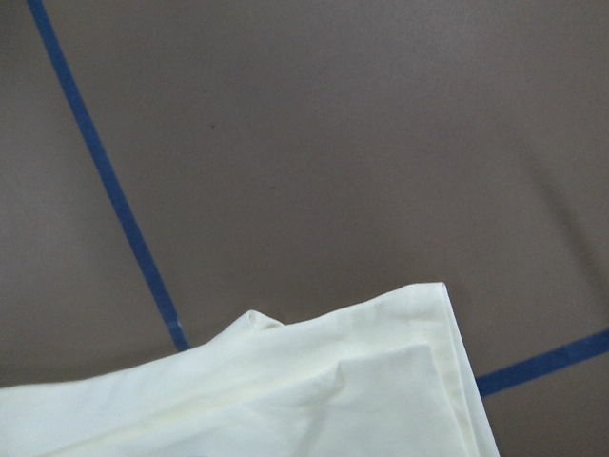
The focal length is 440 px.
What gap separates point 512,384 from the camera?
209 mm

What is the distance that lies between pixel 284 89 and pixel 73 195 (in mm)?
146

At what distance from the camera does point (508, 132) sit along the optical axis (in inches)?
8.31

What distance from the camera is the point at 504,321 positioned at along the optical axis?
0.210 m

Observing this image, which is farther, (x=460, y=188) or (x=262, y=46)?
(x=262, y=46)

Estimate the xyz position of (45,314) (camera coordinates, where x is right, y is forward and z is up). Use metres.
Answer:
(-0.164, 0.276, -0.055)

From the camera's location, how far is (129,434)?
0.246m

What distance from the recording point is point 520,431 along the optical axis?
20.8 cm

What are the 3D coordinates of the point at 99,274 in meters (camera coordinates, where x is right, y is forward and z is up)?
(-0.125, 0.266, -0.029)

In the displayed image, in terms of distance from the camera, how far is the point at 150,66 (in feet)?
0.844

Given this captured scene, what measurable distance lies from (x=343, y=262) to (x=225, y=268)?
6.8 cm

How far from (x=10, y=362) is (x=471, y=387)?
0.279 m

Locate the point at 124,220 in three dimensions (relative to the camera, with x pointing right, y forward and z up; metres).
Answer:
(-0.108, 0.262, 0.004)

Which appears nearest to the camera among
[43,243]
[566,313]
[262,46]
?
[566,313]

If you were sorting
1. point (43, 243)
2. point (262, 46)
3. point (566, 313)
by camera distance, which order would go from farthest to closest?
point (43, 243) > point (262, 46) > point (566, 313)

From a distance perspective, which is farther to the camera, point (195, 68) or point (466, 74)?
point (195, 68)

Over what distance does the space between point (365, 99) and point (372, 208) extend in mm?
56

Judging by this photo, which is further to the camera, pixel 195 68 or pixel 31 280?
pixel 31 280

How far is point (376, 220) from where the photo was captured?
0.224 meters

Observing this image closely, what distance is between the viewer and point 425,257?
218 millimetres

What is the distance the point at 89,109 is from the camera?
26.7 centimetres

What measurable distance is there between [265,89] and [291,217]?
72 millimetres

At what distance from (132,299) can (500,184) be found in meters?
0.212
